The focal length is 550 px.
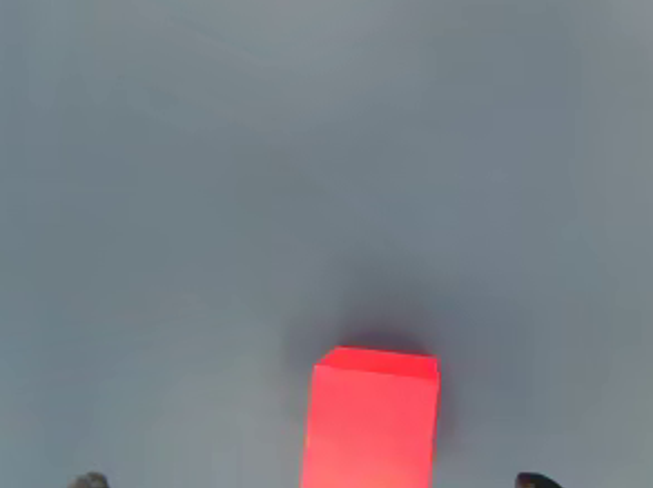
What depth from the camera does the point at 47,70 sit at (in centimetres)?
19.5

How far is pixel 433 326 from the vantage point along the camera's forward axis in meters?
0.174

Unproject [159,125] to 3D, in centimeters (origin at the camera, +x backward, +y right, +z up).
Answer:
(-18.9, -5.3, 3.8)

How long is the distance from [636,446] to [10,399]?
0.682 feet

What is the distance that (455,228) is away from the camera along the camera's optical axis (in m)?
0.173

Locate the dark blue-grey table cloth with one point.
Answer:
(645, 132)

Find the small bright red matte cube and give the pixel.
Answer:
(368, 431)

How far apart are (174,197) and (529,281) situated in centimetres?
11.9

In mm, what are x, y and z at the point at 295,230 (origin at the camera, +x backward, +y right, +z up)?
(-182, -9, 4)

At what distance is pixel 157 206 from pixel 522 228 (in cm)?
11.9

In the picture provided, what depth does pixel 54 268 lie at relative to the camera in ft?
0.643

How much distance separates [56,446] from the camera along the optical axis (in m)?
0.196

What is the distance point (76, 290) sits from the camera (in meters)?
0.195

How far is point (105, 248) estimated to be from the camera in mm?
193

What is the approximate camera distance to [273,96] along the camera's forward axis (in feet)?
0.602
